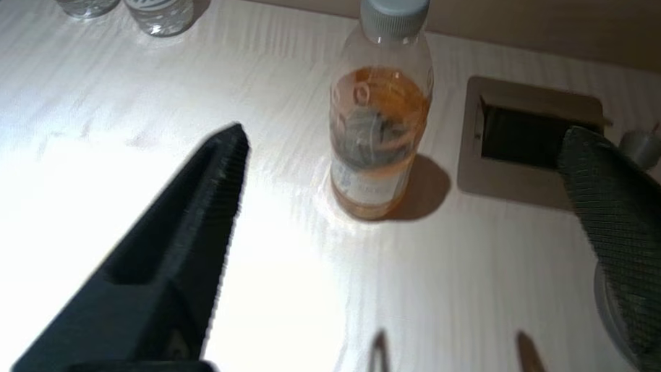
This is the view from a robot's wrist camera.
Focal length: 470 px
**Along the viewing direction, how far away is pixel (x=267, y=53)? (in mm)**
490 mm

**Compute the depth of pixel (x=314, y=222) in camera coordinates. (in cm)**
41.0 cm

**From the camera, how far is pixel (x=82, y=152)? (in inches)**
17.7 in

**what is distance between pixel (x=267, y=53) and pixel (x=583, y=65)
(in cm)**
33.3 cm

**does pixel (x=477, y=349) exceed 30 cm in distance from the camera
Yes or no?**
Yes

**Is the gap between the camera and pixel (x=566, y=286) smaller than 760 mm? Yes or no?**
Yes

